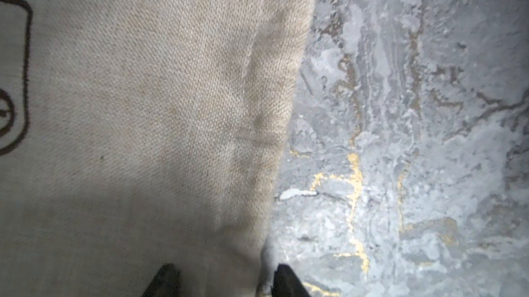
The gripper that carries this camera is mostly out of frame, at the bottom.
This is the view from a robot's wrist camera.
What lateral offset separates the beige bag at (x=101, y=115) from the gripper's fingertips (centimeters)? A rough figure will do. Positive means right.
-4
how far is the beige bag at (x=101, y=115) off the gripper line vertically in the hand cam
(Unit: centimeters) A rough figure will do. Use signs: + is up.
5
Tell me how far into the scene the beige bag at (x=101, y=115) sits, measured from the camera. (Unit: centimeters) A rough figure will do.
9
